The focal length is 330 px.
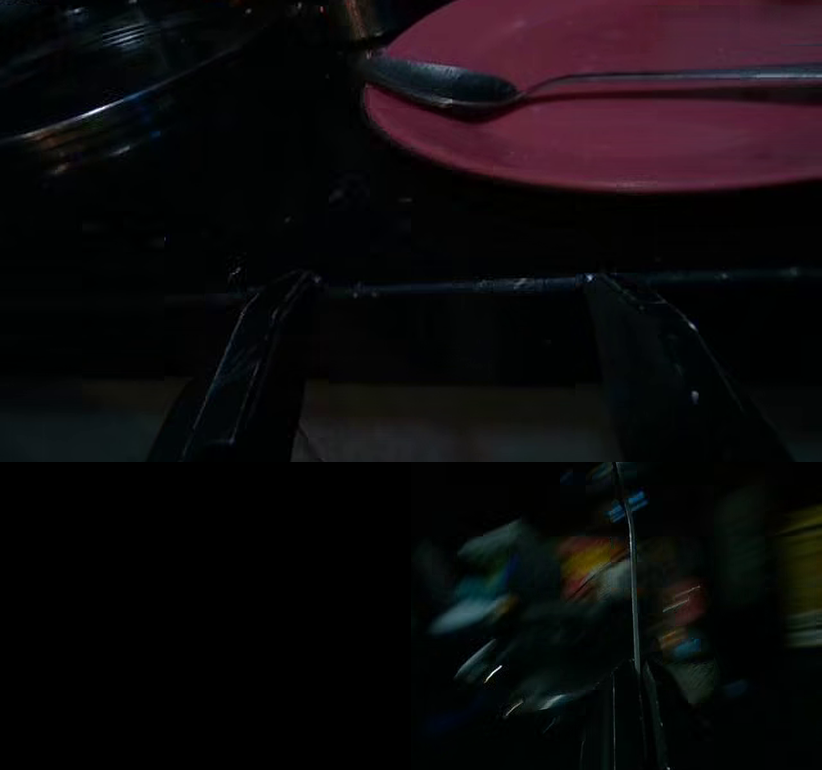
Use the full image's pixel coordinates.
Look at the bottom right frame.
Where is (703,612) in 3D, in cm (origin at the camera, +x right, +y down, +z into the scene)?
(8.7, -0.4, 32.9)

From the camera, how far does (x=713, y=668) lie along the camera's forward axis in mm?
338

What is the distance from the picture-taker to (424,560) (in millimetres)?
903

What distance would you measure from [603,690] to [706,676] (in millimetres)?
261

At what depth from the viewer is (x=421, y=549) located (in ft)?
2.924

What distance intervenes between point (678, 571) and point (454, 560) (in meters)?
0.778

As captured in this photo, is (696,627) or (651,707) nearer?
(651,707)

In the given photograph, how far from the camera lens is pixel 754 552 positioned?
310 mm

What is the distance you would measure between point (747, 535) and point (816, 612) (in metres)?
0.128

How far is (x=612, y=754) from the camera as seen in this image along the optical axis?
2.68 inches

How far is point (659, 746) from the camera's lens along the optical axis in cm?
7.0

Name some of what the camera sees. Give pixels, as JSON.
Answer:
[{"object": "thin metal utensil", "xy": [633, 587]}]

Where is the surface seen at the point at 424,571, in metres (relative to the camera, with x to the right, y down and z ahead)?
(-0.544, -0.127, 0.908)

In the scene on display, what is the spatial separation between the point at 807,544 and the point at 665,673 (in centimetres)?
30.8

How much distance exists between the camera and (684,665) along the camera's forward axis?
345 millimetres

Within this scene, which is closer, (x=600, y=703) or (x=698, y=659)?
(x=600, y=703)

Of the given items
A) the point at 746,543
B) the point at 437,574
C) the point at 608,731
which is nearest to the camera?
the point at 608,731

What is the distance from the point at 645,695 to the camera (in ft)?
0.280
